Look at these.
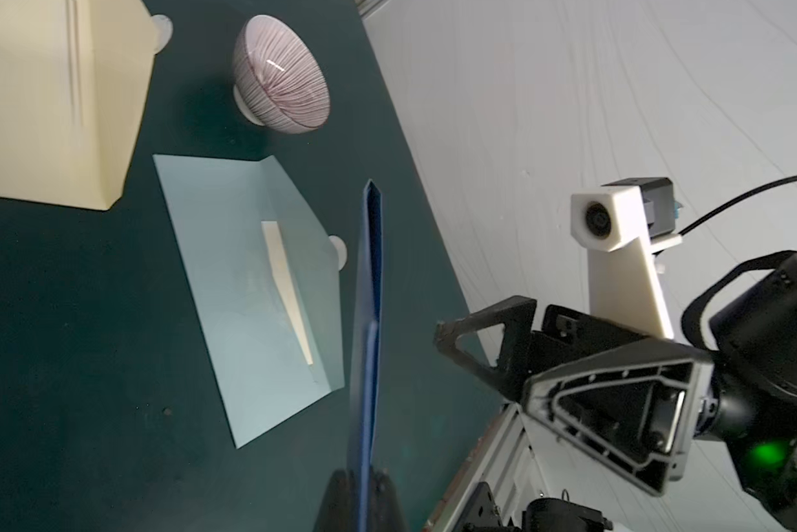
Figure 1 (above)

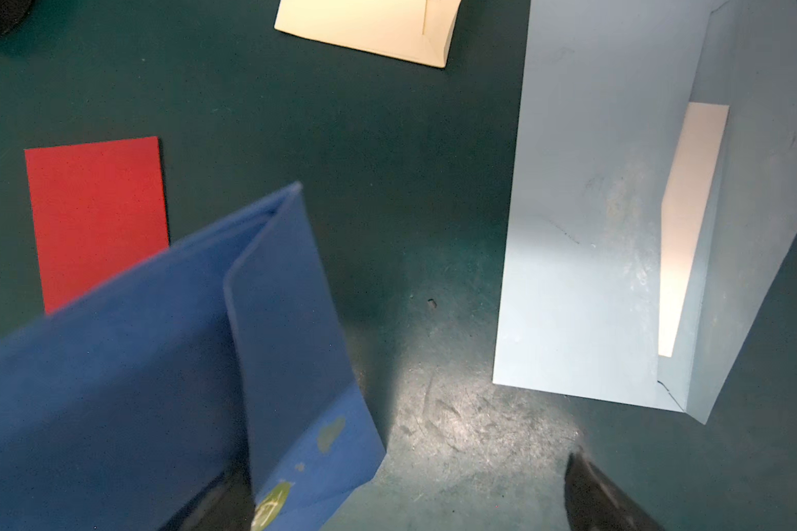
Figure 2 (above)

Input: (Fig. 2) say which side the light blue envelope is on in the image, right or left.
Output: right
